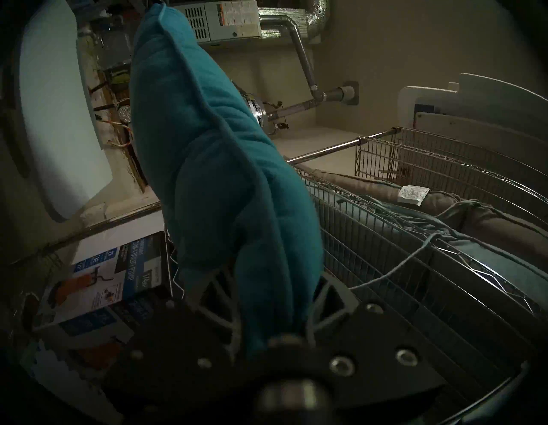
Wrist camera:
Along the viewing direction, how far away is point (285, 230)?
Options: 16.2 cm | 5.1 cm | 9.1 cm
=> 9.1 cm
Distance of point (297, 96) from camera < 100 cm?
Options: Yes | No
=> No
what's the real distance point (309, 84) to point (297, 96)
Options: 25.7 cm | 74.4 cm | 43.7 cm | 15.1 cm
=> 74.4 cm
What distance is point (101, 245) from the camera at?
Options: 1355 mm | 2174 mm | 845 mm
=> 1355 mm
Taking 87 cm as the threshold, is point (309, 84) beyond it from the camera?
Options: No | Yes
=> Yes
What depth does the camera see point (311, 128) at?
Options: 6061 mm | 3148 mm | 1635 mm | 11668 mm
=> 3148 mm
